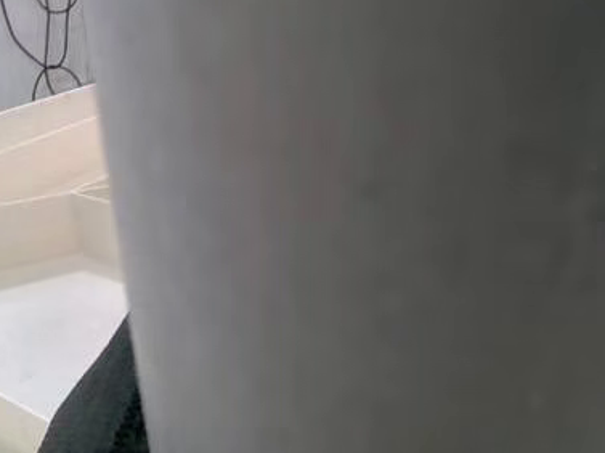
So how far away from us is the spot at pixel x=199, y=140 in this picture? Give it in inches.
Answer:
About 2.0in.
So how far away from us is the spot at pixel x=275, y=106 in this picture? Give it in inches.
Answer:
About 1.8in.
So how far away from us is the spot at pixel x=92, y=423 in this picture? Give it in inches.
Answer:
About 2.6in.
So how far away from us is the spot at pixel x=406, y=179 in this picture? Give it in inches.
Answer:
About 1.9in.
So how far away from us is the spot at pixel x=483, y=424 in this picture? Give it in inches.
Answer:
About 2.2in.
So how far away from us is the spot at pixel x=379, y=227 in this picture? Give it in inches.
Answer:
About 1.9in.
